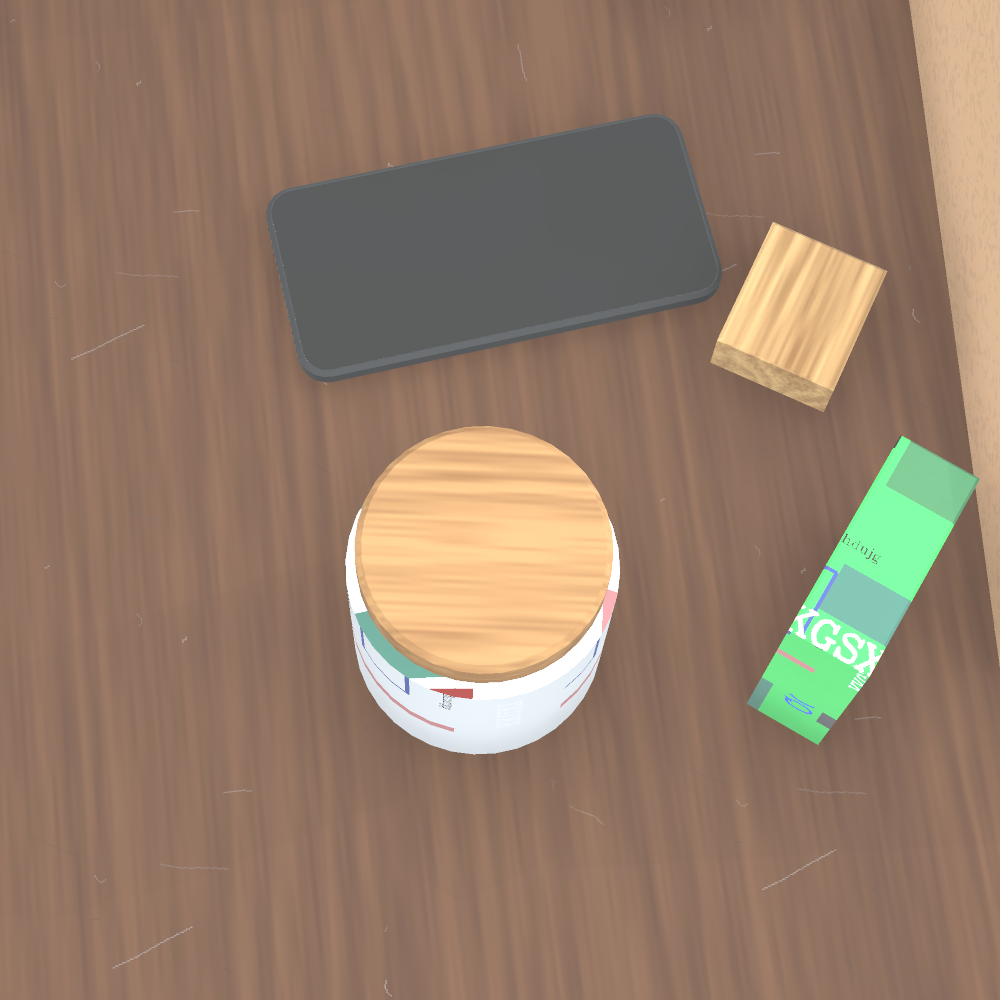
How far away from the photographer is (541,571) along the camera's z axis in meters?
0.640

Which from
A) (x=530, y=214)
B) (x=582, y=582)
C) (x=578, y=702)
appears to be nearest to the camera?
(x=582, y=582)

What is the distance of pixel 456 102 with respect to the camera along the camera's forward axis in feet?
2.627

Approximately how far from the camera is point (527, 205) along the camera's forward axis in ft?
2.557

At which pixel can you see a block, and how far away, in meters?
[798,316], 0.754 meters

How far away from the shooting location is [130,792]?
71.9 cm

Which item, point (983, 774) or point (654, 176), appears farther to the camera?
point (654, 176)

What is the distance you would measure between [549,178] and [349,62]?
0.087 meters

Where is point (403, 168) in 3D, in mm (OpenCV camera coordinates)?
(-34, -116, 783)

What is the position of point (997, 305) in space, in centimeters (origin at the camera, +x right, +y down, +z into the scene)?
(16.0, -6.3, 72.1)

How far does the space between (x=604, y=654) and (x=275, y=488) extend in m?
0.124

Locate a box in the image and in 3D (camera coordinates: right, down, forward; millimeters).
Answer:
[863, 590], at (105, 26, 649)

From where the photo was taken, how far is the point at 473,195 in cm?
78.0

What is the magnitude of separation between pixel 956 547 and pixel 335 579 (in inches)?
8.21

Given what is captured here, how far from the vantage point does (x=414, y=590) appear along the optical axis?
637 millimetres

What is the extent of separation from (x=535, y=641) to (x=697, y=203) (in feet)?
0.703

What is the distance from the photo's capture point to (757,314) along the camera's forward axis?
0.753 m

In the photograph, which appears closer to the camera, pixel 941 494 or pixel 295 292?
pixel 941 494

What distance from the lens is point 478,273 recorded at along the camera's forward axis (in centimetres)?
77.1
